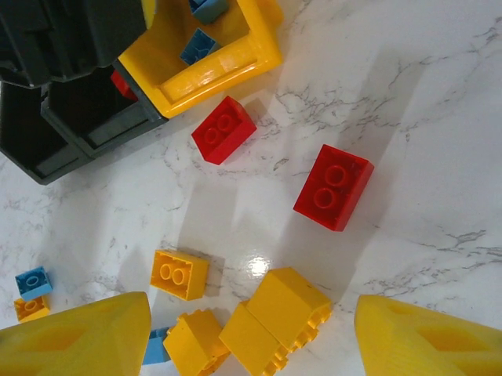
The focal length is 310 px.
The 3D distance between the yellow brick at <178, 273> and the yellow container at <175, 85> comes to 6.3 inches.
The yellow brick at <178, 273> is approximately 1.4 inches in width.
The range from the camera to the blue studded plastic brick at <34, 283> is 15.9 inches.
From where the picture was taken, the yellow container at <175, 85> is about 10.2 inches away.
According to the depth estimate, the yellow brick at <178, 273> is 10.3 inches from the camera.
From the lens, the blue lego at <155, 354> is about 9.7 inches away.
